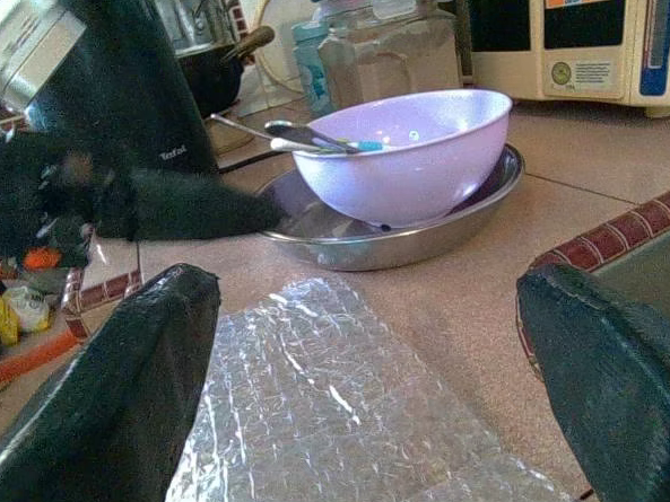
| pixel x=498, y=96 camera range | 11.4 in. |
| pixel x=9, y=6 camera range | 6.3 in. |
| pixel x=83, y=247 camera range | 8.0 in. |
